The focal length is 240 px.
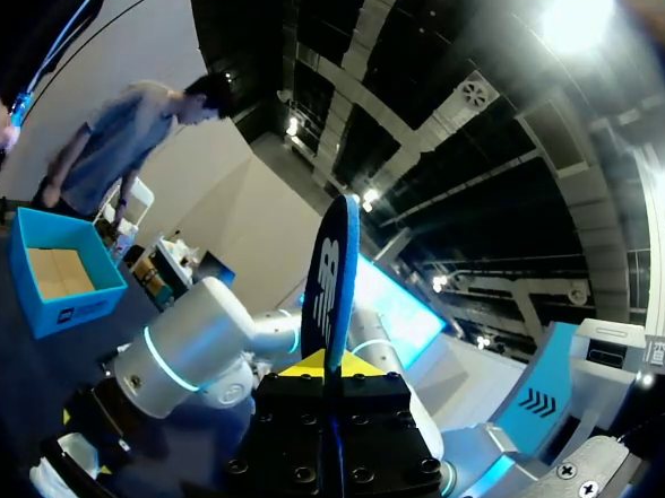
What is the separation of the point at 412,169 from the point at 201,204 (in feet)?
13.27

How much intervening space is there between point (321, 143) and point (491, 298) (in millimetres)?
6157

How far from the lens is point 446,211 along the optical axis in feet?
15.52

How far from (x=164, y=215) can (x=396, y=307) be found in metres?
2.42

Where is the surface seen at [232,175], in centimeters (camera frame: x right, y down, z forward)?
(-111.0, -82.4, 241.3)

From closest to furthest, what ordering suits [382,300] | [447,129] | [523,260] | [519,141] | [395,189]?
[382,300] → [519,141] → [447,129] → [523,260] → [395,189]

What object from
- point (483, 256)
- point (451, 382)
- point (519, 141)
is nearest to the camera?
point (451, 382)

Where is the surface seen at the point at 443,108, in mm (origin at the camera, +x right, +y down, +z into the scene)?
(1685, -2164, 2915)

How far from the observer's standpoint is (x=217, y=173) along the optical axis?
2.32 meters

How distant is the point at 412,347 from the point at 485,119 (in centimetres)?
334.5

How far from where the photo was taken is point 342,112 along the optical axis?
4648 mm

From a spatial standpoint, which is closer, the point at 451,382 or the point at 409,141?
the point at 451,382

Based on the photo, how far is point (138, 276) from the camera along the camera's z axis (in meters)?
1.37

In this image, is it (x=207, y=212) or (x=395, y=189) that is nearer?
(x=207, y=212)

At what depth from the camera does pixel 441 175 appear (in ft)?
13.64

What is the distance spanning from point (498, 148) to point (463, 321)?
5.38 m

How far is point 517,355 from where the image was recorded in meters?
5.13

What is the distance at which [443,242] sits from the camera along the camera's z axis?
5.42 metres

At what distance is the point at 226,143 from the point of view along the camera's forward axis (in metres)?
2.22

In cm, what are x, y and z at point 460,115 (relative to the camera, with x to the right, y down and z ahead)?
(188.7, -200.4, 277.7)

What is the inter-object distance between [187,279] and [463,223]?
4979 millimetres

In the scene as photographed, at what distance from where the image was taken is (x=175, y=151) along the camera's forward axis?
185.8 centimetres
